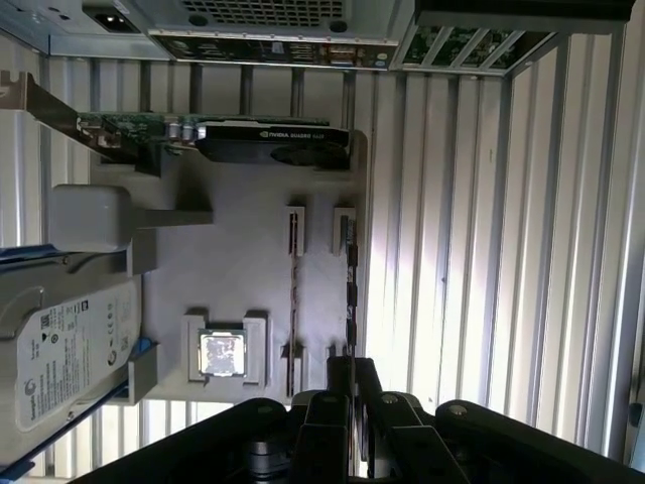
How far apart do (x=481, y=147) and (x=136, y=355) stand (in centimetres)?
29.9

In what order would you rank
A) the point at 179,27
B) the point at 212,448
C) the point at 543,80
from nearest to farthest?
the point at 212,448 < the point at 179,27 < the point at 543,80

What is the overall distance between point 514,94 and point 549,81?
2.8 centimetres

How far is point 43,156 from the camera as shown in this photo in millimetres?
307

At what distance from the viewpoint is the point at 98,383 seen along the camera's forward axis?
0.254 m

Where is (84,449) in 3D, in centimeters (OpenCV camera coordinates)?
(-20.0, 17.0, 33.0)

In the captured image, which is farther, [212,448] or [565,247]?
[565,247]

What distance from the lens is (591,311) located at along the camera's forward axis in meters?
0.312

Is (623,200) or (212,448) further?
(623,200)

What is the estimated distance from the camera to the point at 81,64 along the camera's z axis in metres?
0.301

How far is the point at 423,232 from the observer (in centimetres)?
30.6

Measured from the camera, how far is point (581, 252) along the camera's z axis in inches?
12.12

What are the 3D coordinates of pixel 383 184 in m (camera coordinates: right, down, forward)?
(0.046, -0.047, 0.303)

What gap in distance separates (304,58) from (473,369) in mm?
268

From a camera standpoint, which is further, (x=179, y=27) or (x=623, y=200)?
(x=623, y=200)

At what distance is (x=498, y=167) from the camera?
0.302 metres

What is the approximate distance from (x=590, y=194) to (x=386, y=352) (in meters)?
0.199

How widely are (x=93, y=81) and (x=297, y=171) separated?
6.80 inches

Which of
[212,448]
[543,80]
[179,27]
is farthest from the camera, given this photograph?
[543,80]

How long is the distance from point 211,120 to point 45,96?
8.0 cm

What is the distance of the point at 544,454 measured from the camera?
3.39 inches

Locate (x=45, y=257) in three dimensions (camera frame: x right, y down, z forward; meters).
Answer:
(-0.147, 0.006, 0.209)

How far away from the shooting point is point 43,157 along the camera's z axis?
30.7cm
